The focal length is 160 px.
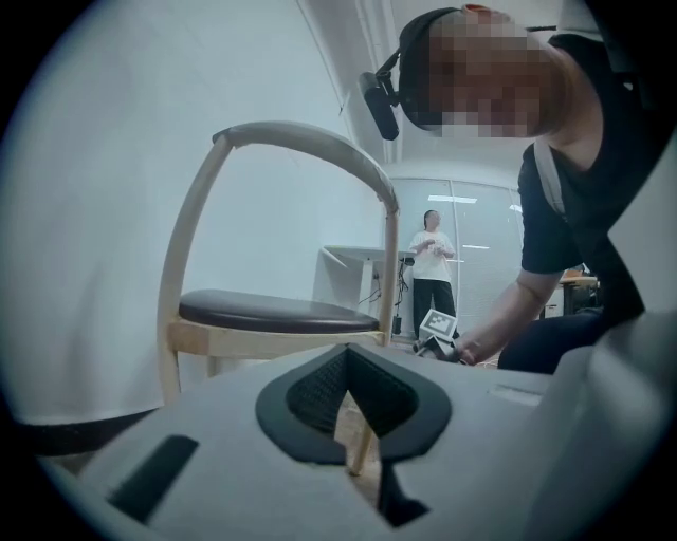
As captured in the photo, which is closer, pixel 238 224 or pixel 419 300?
pixel 238 224

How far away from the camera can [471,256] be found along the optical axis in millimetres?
1754

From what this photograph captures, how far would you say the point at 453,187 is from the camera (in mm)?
1936

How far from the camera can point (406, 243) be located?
6.752ft

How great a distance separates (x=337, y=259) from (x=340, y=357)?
1.23 metres

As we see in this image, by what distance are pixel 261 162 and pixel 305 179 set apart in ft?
1.07

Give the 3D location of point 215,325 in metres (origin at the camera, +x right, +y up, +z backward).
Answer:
(-0.146, -0.066, -0.151)

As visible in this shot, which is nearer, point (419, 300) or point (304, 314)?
point (304, 314)

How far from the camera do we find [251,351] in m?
0.17

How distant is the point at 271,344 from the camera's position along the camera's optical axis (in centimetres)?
17.8

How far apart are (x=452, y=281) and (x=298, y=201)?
198.9cm

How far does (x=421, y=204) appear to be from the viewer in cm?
206.3

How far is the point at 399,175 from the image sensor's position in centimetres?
222.0

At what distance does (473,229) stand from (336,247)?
2.03 meters

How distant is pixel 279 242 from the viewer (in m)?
0.69

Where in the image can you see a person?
(428,255)

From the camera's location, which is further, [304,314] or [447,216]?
[447,216]

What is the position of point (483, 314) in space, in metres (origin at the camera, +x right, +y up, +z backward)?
(1.822, -0.580, -1.594)
